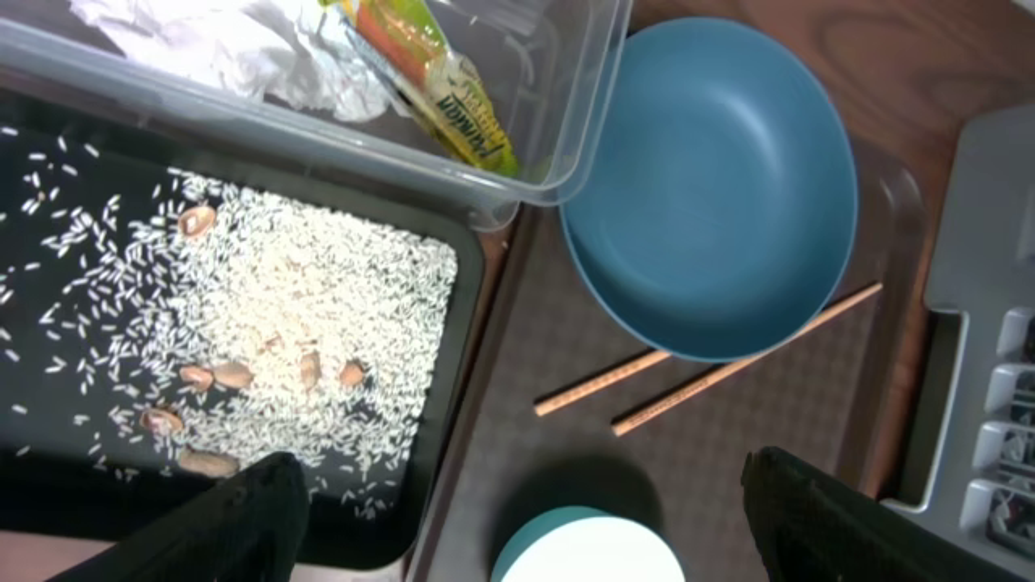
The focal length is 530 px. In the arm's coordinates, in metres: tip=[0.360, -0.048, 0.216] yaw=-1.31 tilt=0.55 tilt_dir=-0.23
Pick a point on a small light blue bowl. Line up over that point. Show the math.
Small light blue bowl: at (709, 215)
Where the gripper would land: (413, 358)
Gap right in the picture: about 0.195 m
Gap up in the picture: about 0.095 m
Picture right, in the arm's axes = (cos(yaw), sin(yaw)) = (cos(-1.31), sin(-1.31)) = (0.258, -0.966)
Picture up, in the arm's axes = (-sin(yaw), cos(yaw)) = (0.966, 0.258)
Move = gap right * picture right + gap up * picture up = 0.195 * (0.258, -0.966) + 0.095 * (0.966, 0.258) = (0.142, -0.164) m
Target = tip + move = (0.360, -0.048) + (0.142, -0.164) = (0.502, -0.212) m
Distance to move = sqrt(0.142^2 + (-0.164)^2) = 0.217 m
Already lined up (within 0.02 m)? 0.217 >= 0.02, so no
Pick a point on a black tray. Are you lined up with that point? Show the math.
Black tray: at (62, 500)
Where the gripper would land: (413, 358)
Gap right in the picture: about -0.170 m
Gap up in the picture: about -0.068 m
Picture right, in the arm's axes = (cos(yaw), sin(yaw)) = (cos(-1.31), sin(-1.31)) = (0.258, -0.966)
Picture up, in the arm's axes = (-sin(yaw), cos(yaw)) = (0.966, 0.258)
Move = gap right * picture right + gap up * picture up = -0.170 * (0.258, -0.966) + (-0.068) * (0.966, 0.258) = (-0.110, 0.147) m
Target = tip + move = (0.360, -0.048) + (-0.110, 0.147) = (0.250, 0.099) m
Distance to move = sqrt((-0.110)^2 + 0.147^2) = 0.184 m
Lined up (within 0.02 m)? 0.184 >= 0.02, so no
